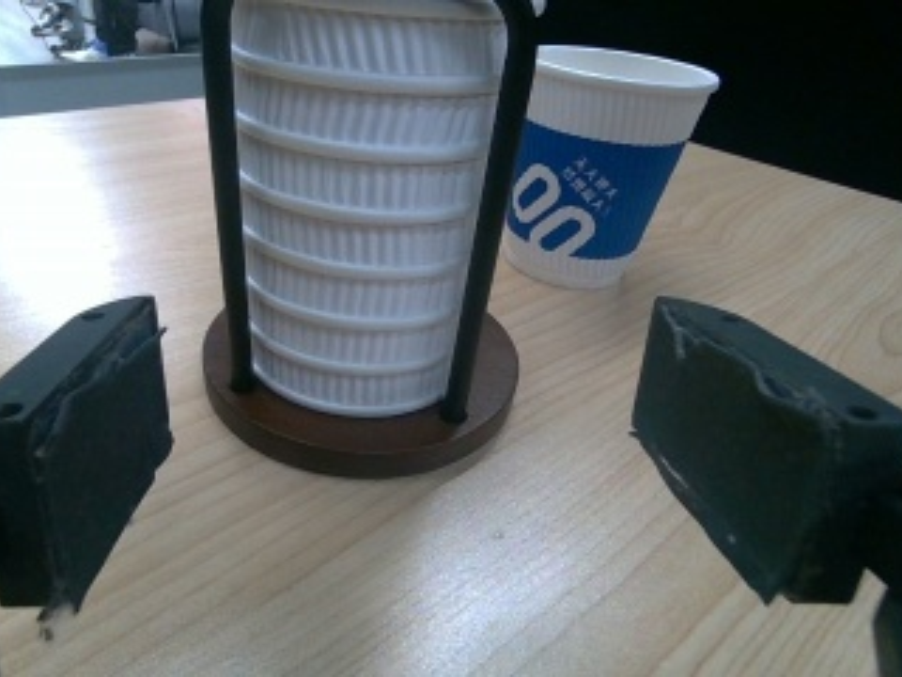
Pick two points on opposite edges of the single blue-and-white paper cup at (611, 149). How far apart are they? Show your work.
True size ≈ 10.9 cm
Edge pixels: (586, 285), (630, 52)
Apparent size = sqrt((630 - 586)^2 + (285 - 52)^2) = 237 px
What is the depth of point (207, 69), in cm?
13.6
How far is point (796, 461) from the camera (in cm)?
6.9
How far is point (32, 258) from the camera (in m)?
0.270
